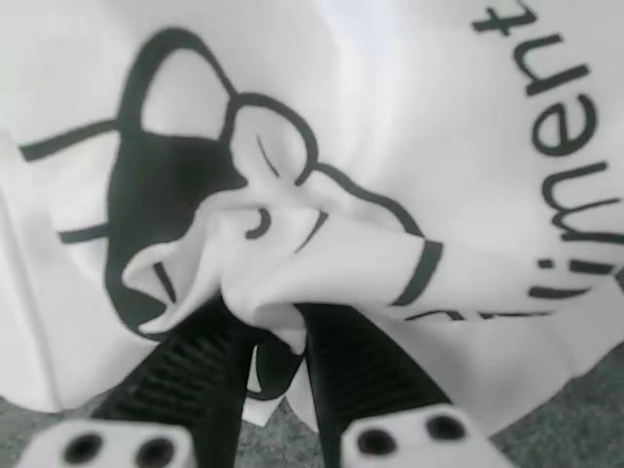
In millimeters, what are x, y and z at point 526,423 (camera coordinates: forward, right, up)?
(136, 68, -60)

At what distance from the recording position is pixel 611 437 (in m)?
0.14

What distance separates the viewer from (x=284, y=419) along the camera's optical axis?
13.6 cm

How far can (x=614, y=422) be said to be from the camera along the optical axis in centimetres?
13.6

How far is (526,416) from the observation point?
136mm

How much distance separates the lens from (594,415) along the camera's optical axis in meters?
0.14

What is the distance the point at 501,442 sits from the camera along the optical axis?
0.452 feet

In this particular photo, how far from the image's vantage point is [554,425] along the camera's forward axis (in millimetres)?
137

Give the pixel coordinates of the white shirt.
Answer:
(390, 146)

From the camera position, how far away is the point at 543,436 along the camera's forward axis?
13.7 cm

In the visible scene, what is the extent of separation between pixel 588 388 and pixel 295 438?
9.0cm

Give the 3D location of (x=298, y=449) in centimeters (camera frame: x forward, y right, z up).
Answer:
(13.8, -0.2, -6.9)

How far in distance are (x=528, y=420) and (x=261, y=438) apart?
0.270ft
